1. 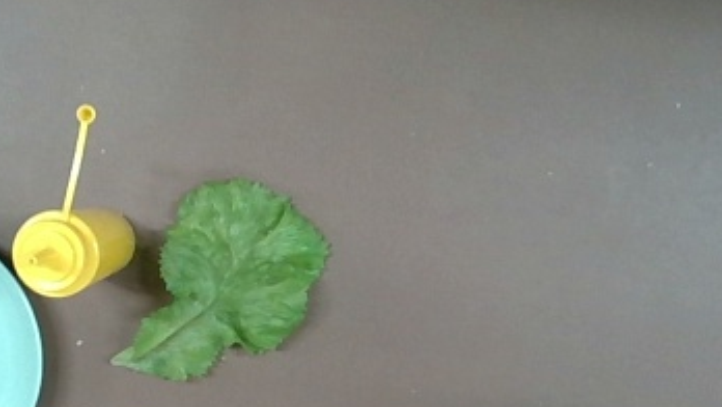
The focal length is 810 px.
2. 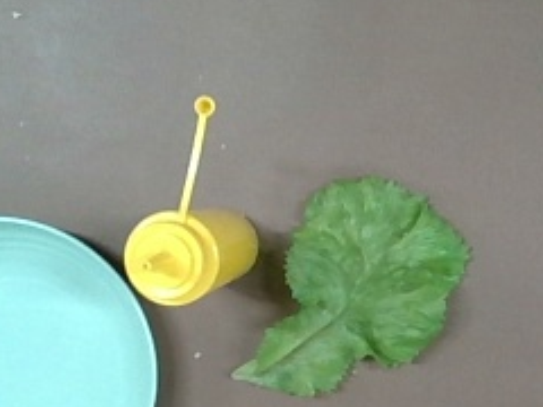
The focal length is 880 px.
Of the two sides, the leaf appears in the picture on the right.
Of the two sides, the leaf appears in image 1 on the left.
